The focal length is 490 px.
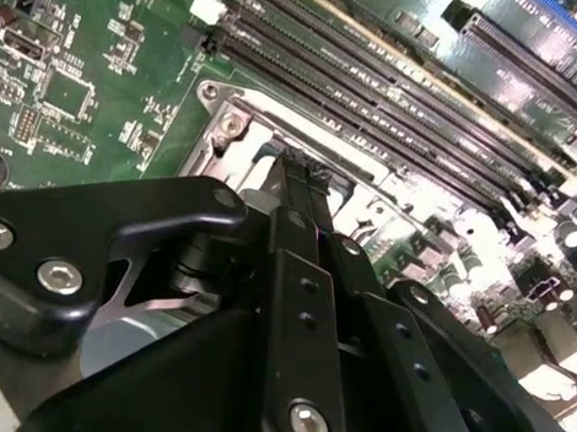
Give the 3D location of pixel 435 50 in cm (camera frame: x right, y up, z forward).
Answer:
(5.0, 5.7, 17.1)

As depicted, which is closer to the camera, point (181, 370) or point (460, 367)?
point (181, 370)

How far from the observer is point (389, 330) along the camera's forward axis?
0.296ft

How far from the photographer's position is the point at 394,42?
0.548 ft

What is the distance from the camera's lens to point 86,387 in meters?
0.06

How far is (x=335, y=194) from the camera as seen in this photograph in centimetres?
19.4

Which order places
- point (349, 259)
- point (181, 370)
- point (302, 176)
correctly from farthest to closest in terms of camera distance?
point (302, 176), point (349, 259), point (181, 370)

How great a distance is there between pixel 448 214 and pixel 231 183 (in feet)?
0.30

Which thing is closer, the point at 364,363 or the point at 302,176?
the point at 364,363

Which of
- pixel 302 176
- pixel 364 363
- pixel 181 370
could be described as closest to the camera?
pixel 181 370

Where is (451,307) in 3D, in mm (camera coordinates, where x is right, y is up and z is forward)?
(78, -44, 240)

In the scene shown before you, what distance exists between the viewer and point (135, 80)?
174mm

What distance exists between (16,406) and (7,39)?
0.443ft

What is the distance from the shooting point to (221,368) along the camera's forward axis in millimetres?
73

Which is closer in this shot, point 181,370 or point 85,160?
point 181,370

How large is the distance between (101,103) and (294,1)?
0.08 m

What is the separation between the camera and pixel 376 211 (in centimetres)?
20.1

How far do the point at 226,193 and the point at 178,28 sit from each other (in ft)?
0.26

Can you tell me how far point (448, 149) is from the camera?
190 mm

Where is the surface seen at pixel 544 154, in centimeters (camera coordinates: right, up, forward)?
(9.5, 2.3, 18.6)

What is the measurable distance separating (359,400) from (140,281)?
0.05 metres

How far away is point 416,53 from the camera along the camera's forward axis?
6.68 inches

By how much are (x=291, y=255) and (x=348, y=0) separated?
101 mm
